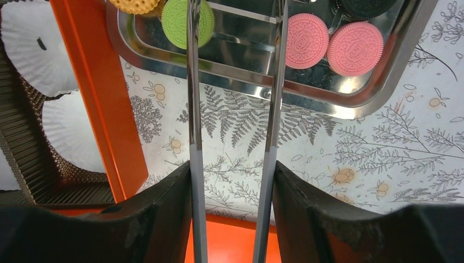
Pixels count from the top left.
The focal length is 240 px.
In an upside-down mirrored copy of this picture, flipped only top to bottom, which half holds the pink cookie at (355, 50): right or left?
right

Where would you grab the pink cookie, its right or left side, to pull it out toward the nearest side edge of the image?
right

